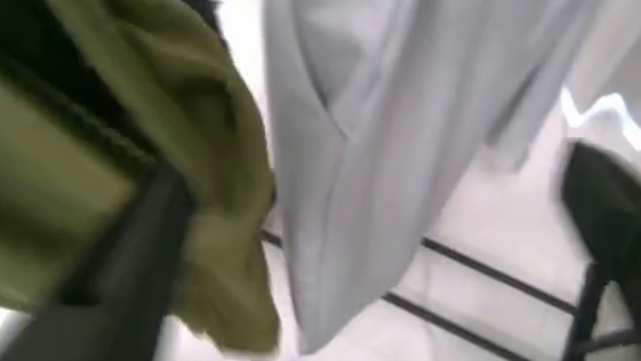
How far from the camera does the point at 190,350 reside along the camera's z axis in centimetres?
102.8

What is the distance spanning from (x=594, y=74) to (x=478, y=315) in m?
0.647

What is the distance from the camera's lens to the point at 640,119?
1213mm

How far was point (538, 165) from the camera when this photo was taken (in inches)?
46.95

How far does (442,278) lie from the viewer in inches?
42.35

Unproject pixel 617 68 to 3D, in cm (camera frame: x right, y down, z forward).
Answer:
(69.0, -26.0, 111.9)

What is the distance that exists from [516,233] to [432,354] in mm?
333

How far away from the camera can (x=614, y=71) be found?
1127 mm

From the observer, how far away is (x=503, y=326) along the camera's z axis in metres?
1.022

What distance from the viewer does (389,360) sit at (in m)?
1.014

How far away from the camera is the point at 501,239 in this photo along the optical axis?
1110mm

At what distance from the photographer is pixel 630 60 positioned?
3.544 feet

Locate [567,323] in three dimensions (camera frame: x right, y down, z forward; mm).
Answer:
(513, 296, 1014)

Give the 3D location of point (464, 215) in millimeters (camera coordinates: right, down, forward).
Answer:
(333, 80, 1144)

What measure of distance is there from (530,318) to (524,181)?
324 mm

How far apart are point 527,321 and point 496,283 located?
0.097 meters
